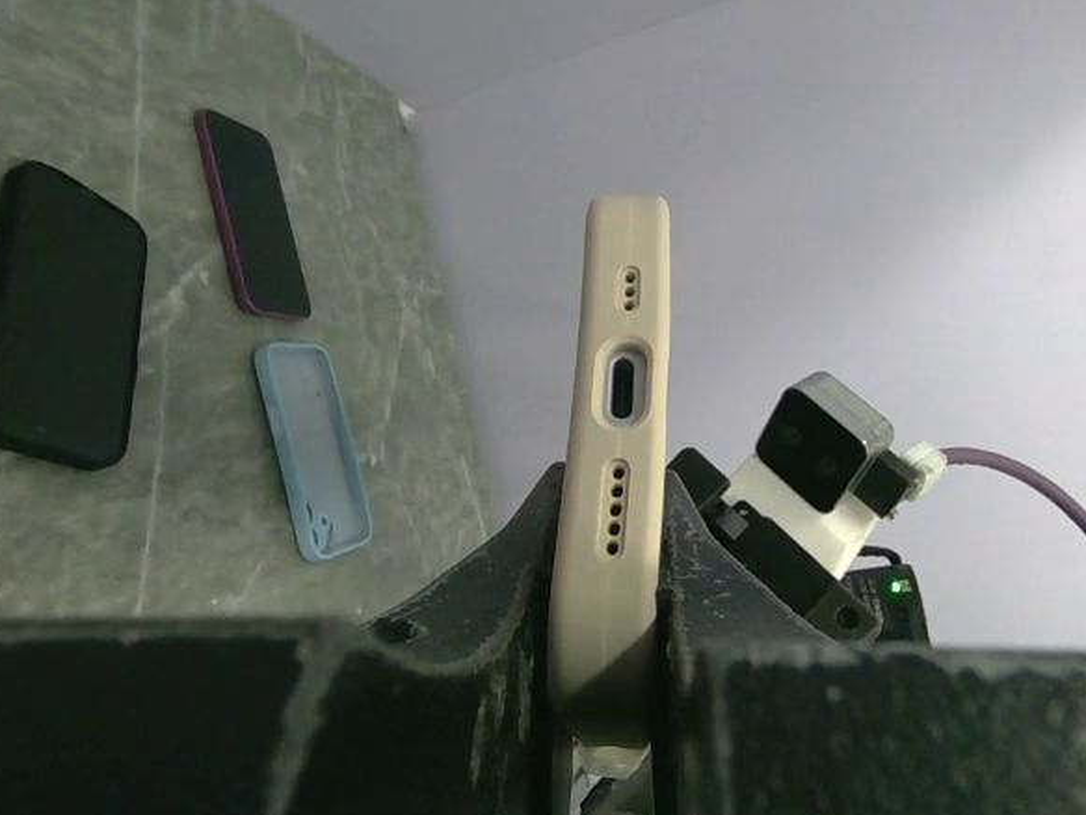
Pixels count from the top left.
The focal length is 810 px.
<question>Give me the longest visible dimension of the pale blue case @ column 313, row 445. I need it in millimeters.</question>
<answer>156</answer>
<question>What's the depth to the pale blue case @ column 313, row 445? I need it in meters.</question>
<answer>0.572</answer>
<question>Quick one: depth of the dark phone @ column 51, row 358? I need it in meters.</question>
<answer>0.384</answer>
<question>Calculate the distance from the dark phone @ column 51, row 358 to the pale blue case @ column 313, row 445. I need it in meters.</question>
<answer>0.202</answer>
